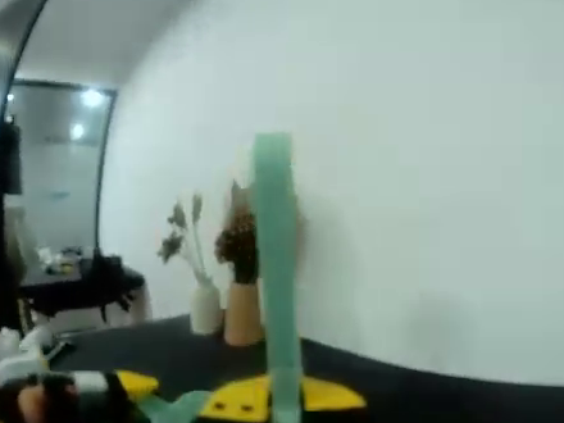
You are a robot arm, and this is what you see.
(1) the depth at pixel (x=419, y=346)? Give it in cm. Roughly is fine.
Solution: 41
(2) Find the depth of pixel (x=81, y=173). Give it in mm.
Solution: 1830
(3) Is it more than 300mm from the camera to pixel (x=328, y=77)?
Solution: Yes
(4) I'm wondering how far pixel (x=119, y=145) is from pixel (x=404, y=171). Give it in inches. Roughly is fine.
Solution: 74
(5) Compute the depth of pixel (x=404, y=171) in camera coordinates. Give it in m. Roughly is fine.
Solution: 0.47
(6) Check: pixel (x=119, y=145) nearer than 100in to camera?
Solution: Yes
